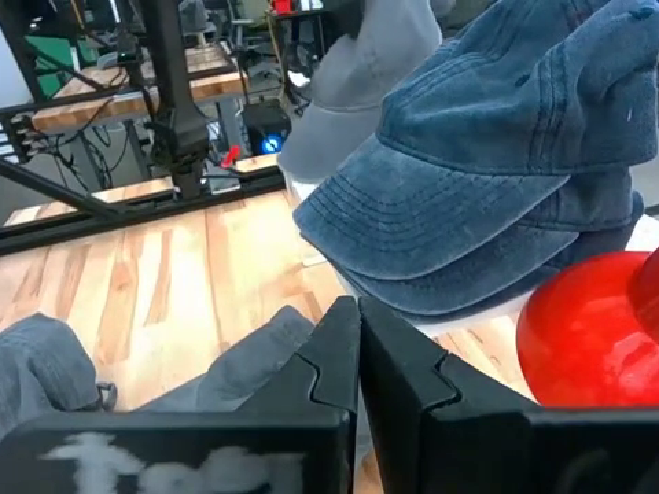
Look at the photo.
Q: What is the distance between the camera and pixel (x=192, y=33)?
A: 226.6 centimeters
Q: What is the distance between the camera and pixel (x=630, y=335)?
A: 19.4 centimeters
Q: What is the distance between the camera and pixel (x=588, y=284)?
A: 22.6 centimeters
